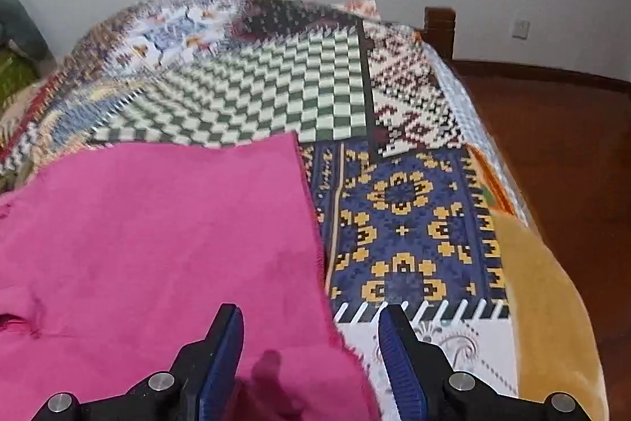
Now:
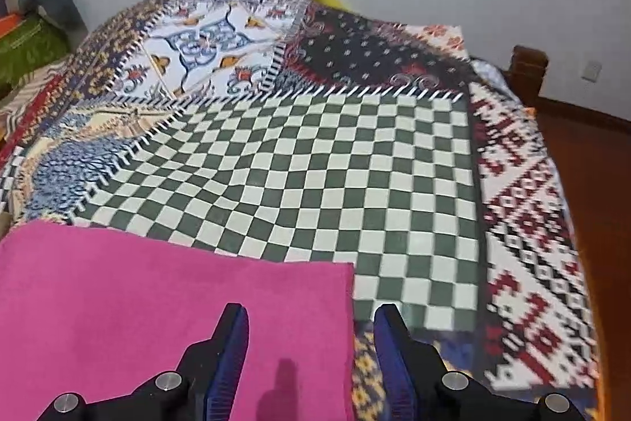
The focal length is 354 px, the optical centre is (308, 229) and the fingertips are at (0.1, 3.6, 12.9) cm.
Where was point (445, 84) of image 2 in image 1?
[343, 24]
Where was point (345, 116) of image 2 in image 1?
[275, 53]
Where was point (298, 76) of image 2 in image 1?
[243, 40]
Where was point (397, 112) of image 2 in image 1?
[310, 45]
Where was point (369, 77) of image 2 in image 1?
[291, 30]
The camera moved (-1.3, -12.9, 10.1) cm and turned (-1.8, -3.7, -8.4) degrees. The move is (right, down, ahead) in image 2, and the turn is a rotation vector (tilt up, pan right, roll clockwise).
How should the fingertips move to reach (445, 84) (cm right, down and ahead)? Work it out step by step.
In image 1: (343, 24)
Lens distortion: too large to triangulate
Depth by eye ≈ 27.6 cm
Right of the camera ≈ 12.0 cm
Down from the camera ≈ -12.7 cm
From the fingertips = (right, down, depth) − fingertips = (12.0, -12.7, 27.6) − (0.1, 3.6, 12.9) = (11.9, -16.3, 14.7) cm
Is that point where the fingertips would close? no
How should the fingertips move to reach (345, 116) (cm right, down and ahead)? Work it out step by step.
In image 1: (275, 53)
Lens distortion: too large to triangulate
Depth by eye ≈ 27.3 cm
Right of the camera ≈ 3.0 cm
Down from the camera ≈ -9.1 cm
From the fingertips = (right, down, depth) − fingertips = (3.0, -9.1, 27.3) − (0.1, 3.6, 12.9) = (2.9, -12.7, 14.4) cm
Is that point where the fingertips would close? no
